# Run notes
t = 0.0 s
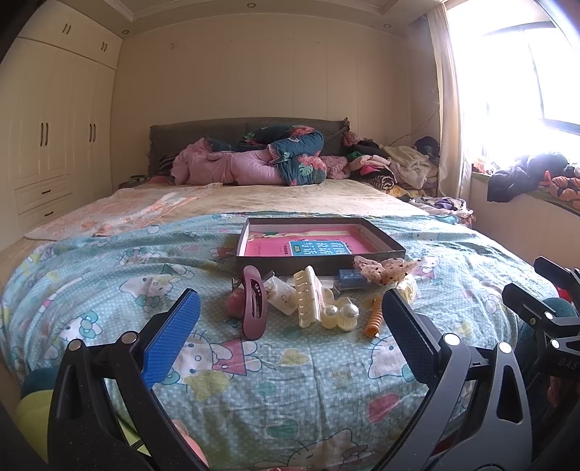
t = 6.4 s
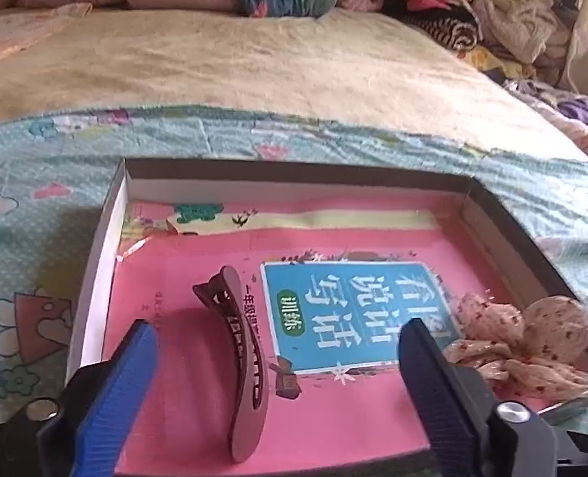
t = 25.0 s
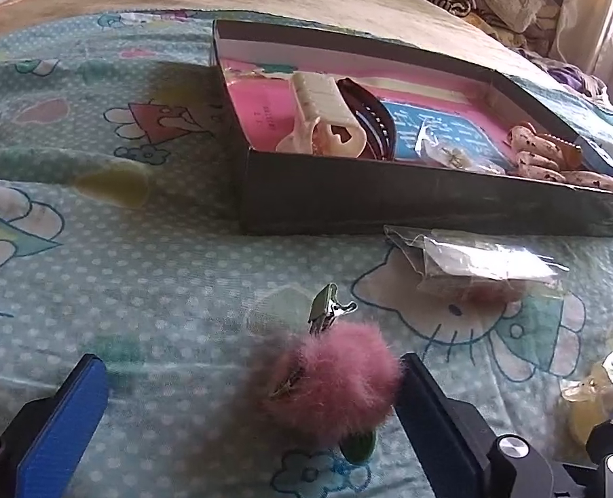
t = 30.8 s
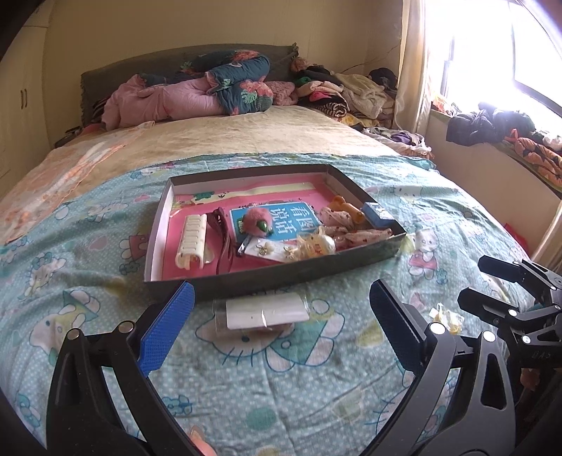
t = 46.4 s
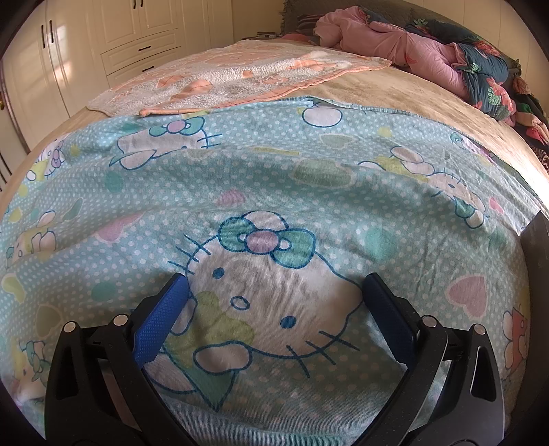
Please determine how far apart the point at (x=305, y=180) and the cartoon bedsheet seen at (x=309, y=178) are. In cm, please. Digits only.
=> 0.2
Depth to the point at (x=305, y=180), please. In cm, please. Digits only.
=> 13.0
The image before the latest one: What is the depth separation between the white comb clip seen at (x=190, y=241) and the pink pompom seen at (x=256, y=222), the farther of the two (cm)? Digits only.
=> 4.6
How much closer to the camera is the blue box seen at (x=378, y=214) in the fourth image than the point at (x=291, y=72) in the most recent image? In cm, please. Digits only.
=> 8.0
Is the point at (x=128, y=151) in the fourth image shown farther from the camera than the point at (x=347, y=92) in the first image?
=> nope
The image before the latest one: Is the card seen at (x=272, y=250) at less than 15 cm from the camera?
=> nope
